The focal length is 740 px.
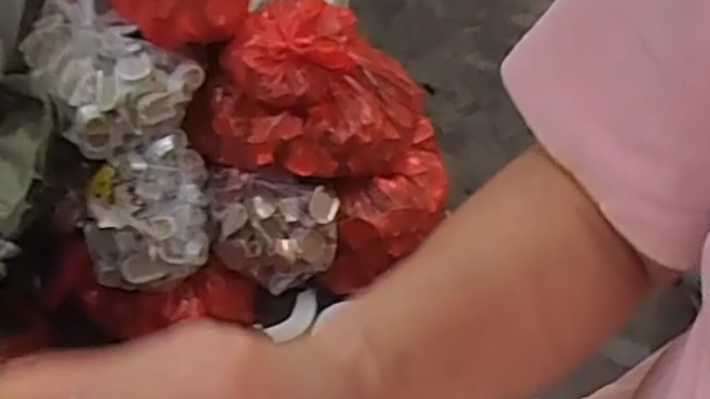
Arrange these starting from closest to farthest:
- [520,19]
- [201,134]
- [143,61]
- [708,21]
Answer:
[708,21] < [143,61] < [201,134] < [520,19]

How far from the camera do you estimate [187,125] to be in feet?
3.559

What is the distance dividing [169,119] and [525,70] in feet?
2.553

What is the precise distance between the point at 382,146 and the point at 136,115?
0.369 m

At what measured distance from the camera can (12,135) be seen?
0.999m

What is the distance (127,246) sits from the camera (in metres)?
0.987

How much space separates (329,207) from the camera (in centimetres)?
109.4

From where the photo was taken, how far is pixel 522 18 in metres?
2.079

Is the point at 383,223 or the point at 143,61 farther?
the point at 383,223

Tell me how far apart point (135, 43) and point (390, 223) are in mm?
456

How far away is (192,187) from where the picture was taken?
1.061 m

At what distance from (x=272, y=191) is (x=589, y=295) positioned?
2.764 feet

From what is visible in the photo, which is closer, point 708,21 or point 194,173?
point 708,21

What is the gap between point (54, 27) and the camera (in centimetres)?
99.0

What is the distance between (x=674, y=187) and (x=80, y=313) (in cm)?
98.0

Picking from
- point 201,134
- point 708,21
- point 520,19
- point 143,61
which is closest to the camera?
point 708,21

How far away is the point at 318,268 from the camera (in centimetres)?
111.8

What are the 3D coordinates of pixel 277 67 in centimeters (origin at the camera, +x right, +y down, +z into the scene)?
(-10.6, -18.0, 101.0)

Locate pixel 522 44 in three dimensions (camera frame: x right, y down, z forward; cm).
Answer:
(7.0, -6.4, 30.7)

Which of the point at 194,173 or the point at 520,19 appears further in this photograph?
the point at 520,19

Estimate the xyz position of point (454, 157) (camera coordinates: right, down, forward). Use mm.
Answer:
(203, -85, 1504)

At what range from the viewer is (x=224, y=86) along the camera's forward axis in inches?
41.45

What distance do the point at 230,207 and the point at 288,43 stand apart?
0.824ft
